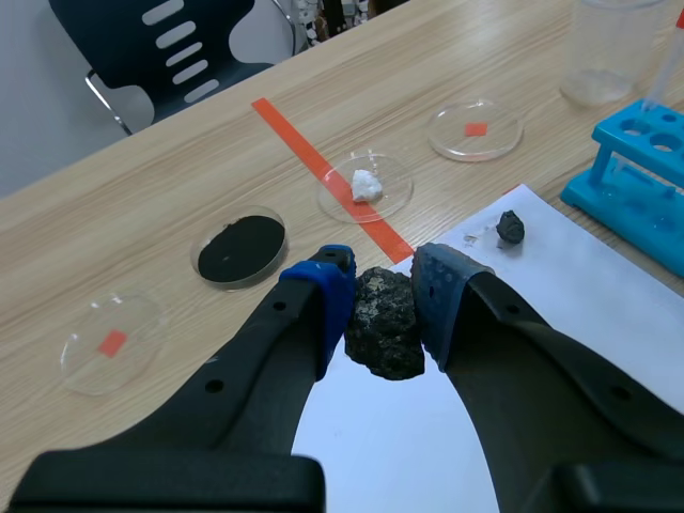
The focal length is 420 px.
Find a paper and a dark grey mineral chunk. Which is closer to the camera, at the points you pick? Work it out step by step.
Paper: pixel (398, 449), depth: about 26.0 cm
Dark grey mineral chunk: pixel (383, 333), depth: about 13.4 cm
Compare the depths: 13.4 < 26.0
Answer: dark grey mineral chunk
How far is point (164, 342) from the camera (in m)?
0.34
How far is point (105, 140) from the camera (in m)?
1.05
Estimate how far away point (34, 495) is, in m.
0.05
